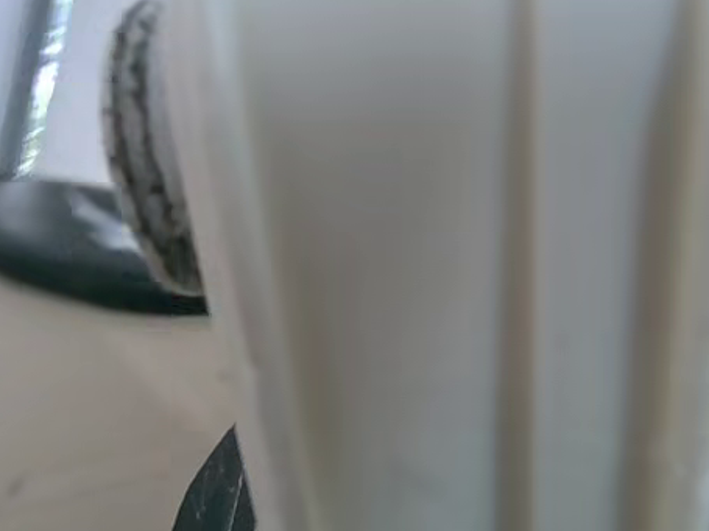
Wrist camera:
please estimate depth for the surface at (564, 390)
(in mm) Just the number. 60
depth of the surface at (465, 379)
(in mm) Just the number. 60
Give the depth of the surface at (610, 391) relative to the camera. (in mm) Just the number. 60
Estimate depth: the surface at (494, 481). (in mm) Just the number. 62
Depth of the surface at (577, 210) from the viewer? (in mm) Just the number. 57
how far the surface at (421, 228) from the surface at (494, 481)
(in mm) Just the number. 27
